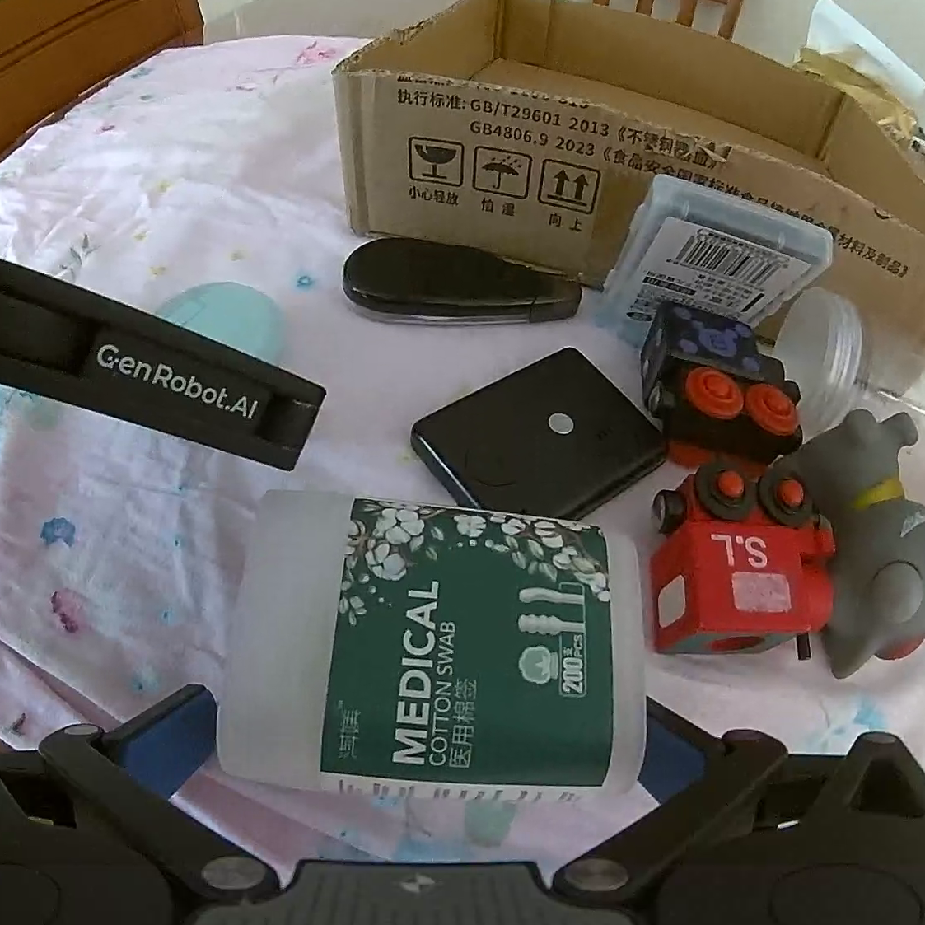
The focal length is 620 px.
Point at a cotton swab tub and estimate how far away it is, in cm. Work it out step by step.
Location: (438, 648)
Endpoints: (423, 797), (461, 508)
Apparent span = √((461 - 423)² + (797 - 508)²) = 291 px
Actual span ≈ 5.8 cm
Distance = focal length · actual span / apparent span = 620 · 5.8 / 291 = 12.4 cm
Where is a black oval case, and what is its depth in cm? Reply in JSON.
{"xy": [455, 282], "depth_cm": 20.4}
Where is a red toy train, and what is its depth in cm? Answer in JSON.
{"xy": [735, 574], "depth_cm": 13.7}
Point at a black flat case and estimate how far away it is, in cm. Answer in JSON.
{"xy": [537, 434], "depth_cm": 17.7}
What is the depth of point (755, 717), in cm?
14.8
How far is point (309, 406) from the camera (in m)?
0.118
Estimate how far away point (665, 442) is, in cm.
18.0
